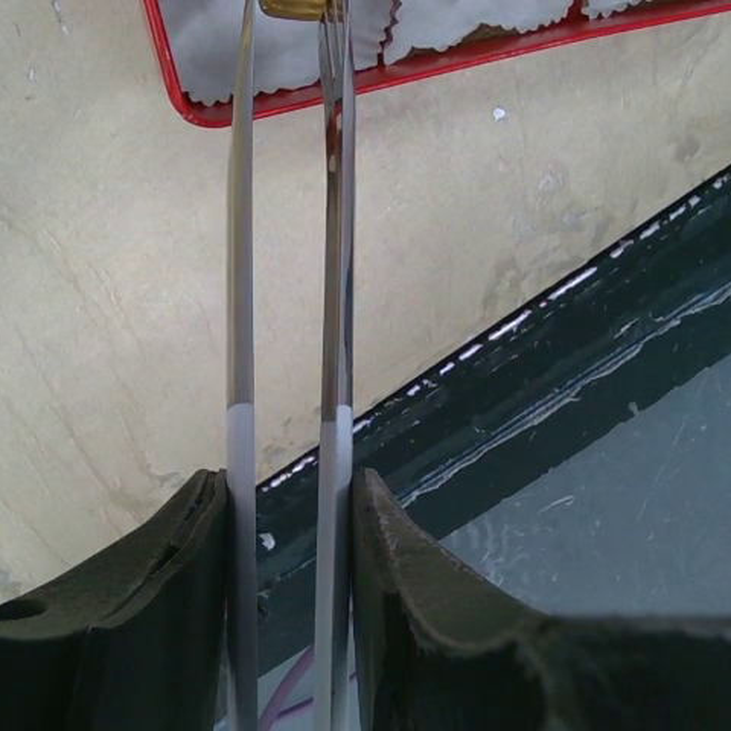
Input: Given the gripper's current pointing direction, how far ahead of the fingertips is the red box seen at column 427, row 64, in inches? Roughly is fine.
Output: Roughly 6 in.
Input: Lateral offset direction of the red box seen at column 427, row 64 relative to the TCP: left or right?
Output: It's right for the red box seen at column 427, row 64.
